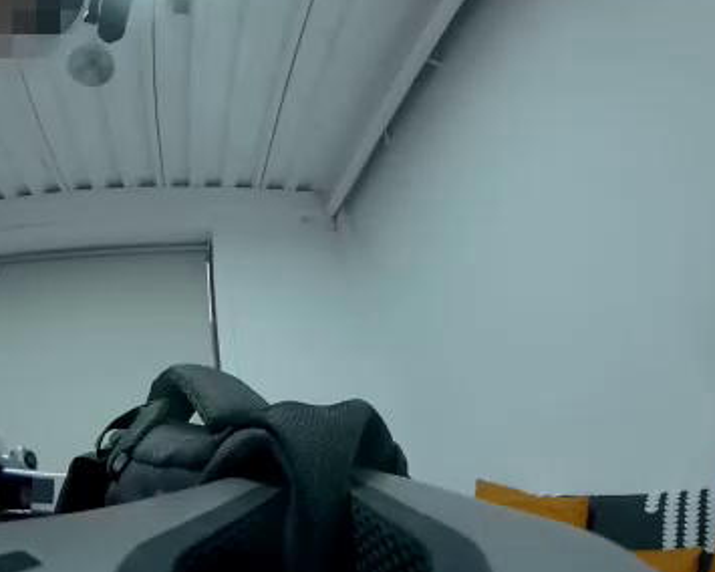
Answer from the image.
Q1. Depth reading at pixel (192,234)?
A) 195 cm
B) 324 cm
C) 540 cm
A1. A) 195 cm

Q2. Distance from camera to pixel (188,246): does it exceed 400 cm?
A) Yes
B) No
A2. B) No

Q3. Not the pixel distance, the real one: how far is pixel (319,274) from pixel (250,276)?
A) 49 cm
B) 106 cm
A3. A) 49 cm

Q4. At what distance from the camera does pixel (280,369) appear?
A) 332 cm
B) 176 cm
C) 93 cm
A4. B) 176 cm

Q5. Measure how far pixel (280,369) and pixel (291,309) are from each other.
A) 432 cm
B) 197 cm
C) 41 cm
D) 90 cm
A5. C) 41 cm

